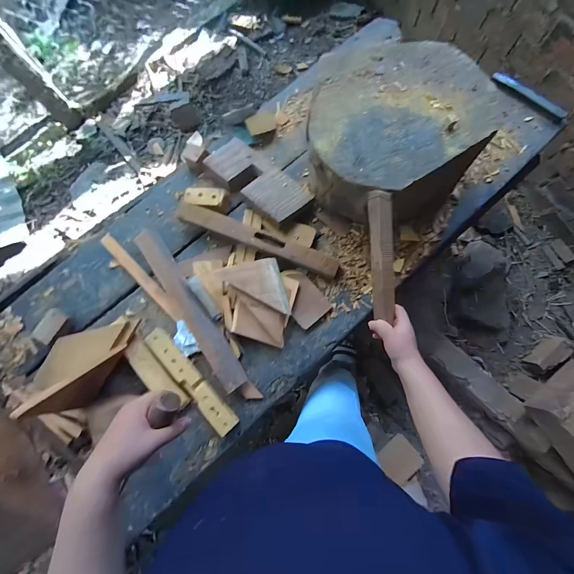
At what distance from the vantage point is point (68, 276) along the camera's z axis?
2.540 feet

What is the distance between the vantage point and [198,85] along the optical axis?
156.5 cm

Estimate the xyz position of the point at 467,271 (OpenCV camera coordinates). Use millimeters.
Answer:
(789, -67, 1301)

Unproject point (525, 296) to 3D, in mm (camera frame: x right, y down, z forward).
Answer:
(1059, 44, 1325)

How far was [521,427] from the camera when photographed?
1.060 meters

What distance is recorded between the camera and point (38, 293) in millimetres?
767

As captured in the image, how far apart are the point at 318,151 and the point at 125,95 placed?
150.3 centimetres

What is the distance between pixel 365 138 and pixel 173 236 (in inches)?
20.96

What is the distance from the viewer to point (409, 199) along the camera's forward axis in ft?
2.452

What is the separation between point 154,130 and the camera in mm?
1535

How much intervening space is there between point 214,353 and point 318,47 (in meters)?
1.863

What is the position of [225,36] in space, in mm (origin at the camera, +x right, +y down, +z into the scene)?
(-335, -1373, 1634)

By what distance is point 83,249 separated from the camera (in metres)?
0.806

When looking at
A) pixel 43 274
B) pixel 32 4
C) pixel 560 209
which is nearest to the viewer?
pixel 43 274

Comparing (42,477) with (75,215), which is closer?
(42,477)

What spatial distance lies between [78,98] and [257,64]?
0.960 metres

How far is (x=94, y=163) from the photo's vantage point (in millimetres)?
1495

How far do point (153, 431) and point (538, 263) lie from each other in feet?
5.453

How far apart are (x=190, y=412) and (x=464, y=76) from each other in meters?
0.961

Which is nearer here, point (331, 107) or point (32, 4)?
point (331, 107)

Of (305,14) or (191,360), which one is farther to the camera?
(305,14)

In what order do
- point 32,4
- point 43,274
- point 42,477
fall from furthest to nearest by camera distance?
point 32,4 → point 43,274 → point 42,477

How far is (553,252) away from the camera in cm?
134.4
